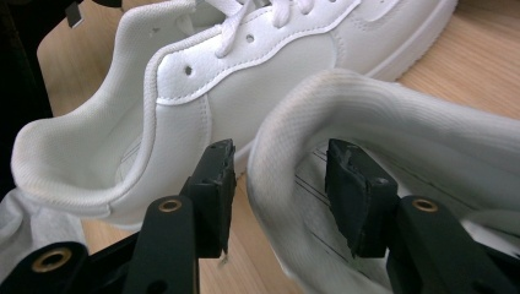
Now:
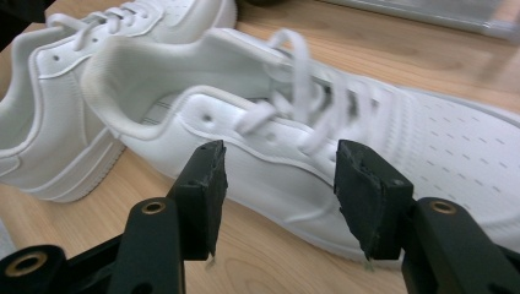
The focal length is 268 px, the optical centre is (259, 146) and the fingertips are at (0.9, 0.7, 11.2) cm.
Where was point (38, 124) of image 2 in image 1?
[142, 166]
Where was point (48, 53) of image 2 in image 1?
[177, 60]
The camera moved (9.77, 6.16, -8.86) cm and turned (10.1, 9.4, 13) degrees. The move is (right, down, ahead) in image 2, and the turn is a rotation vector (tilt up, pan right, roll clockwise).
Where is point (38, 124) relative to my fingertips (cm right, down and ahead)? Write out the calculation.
Match in image 1: (142, 166)
Lens distortion: small
Corrected for the turn = (142, 166) rotated by (-10.1, -9.4, -13) degrees = (94, 254)
Parallax in y = 254 - 124 = 130 px
Pixels from centre = 254 - 146 = 108 px
Depth = (focal length * move down - pixels from centre * move ahead) / parallax = (268 * 6.16 - 108 * (-8.86)) / 130 = (1650.88 - (-956.88)) / 130 = 2607.76 / 130 = 20.1 cm
Right of the camera: about -16.8 cm
Down from the camera: about -1.7 cm
Offset = (right, down, depth) - fingertips = (-16.8, -1.7, 20.1) - (0.9, 0.7, 11.2) = (-17.7, -2.4, 8.9) cm
Would closing now pinch that exact spot? no
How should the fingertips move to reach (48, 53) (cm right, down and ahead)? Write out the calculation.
Match in image 1: (177, 60)
Lens distortion: small
Corrected for the turn = (177, 60) rotated by (-10.1, -9.4, -13) degrees = (117, 131)
Parallax in y = 131 - 53 = 78 px
Pixels from centre = 131 - 146 = -15 px
Depth = (focal length * move down - pixels from centre * move ahead) / parallax = (268 * 6.16 - (-15) * (-8.86)) / 78 = (1650.88 - 132.9) / 78 = 1517.98 / 78 = 19.5 cm
Right of the camera: about -15.5 cm
Down from the camera: about -6.9 cm
Offset = (right, down, depth) - fingertips = (-15.5, -6.9, 19.5) - (0.9, 0.7, 11.2) = (-16.4, -7.6, 8.3) cm
Would closing now pinch that exact spot? no
